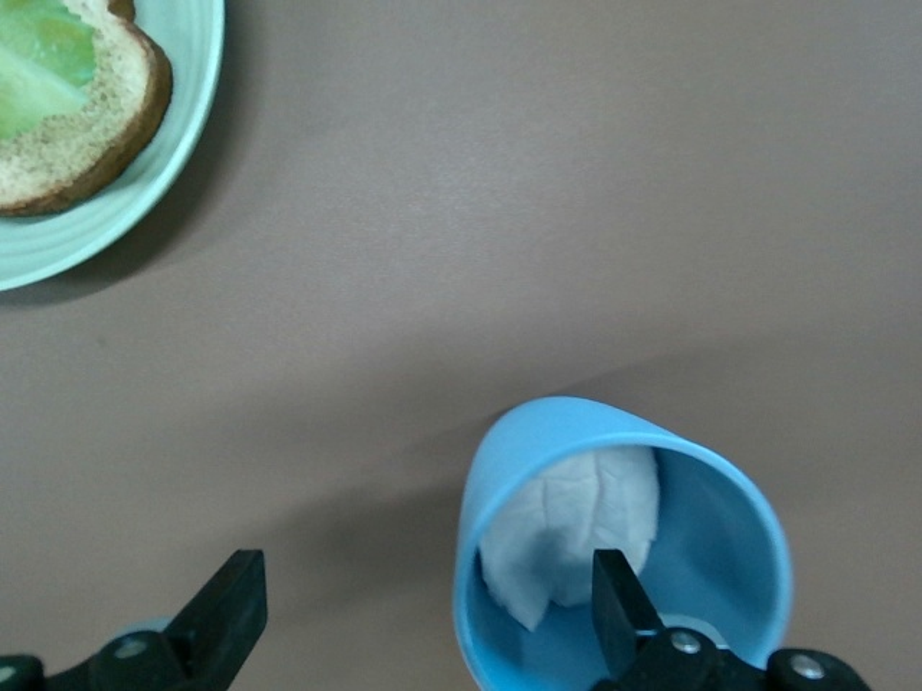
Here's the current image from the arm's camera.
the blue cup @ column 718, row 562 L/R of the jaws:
right
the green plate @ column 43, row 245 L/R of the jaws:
left
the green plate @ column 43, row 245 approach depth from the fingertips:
4.9 centimeters
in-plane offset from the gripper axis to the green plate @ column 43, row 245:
left: 14.6 centimeters / up: 9.8 centimeters
